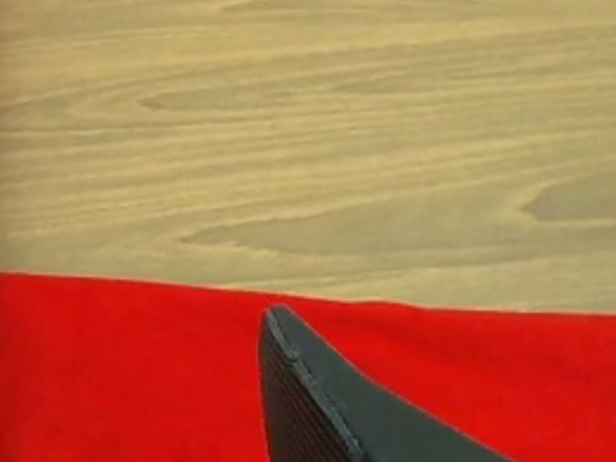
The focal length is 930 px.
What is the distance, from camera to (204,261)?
18.81 inches

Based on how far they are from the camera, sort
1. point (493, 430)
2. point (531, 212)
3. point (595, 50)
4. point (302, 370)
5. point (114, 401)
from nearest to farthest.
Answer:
1. point (302, 370)
2. point (114, 401)
3. point (493, 430)
4. point (531, 212)
5. point (595, 50)

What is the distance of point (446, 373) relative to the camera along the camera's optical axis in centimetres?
46.5

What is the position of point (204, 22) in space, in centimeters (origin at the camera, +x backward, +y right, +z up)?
(-56.9, -6.4, 12.9)

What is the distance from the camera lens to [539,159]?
1.830 ft

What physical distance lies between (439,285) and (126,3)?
0.836ft

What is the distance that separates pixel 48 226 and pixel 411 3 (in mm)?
282

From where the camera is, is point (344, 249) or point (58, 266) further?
point (344, 249)

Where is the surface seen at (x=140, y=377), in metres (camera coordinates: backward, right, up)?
(-0.430, -0.078, -0.069)

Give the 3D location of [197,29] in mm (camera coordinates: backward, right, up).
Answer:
(-565, -68, 124)

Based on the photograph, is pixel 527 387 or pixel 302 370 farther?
pixel 527 387

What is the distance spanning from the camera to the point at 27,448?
399 millimetres

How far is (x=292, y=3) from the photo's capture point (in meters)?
0.590

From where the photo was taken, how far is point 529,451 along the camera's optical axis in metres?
0.454

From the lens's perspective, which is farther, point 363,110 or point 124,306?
point 363,110

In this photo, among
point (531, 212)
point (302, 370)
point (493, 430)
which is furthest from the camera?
point (531, 212)

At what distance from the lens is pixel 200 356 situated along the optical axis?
17.41 inches

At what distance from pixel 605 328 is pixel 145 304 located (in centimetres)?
23.1

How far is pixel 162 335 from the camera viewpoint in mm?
443

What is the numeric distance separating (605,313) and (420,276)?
96 mm

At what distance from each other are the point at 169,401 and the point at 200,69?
212 millimetres

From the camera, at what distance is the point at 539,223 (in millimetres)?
533

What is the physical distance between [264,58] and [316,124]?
0.057 m
